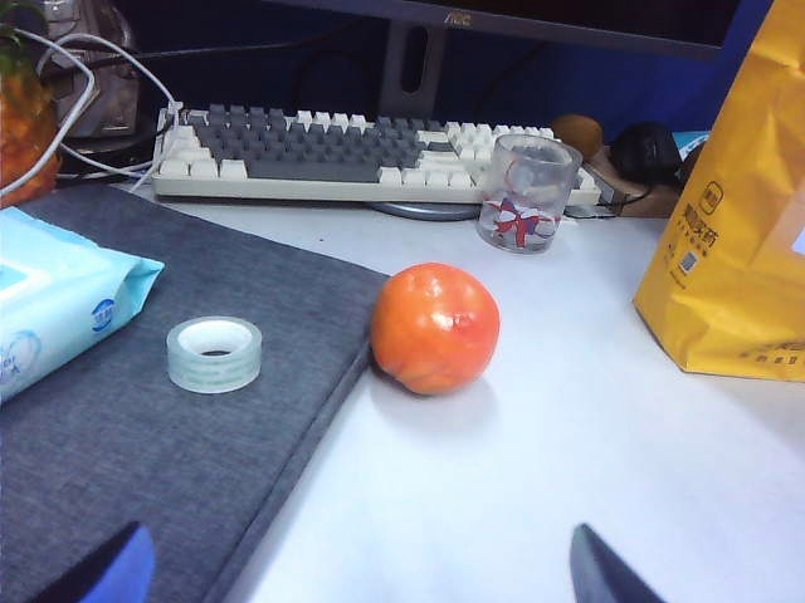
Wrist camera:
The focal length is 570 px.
Prompt: quick one: does the glossy reddish-orange orange at [437, 319] move right or left to get to the bag at [720, 298]?
Response: right

Prompt: In this wrist camera shot, should the small pineapple be moved to the right or to the left to line up with the gripper?
Response: right

Prompt: Does forward motion of 20 centimeters put the gripper's fingertips on the far side of the point level with the small pineapple?
Response: Nope.

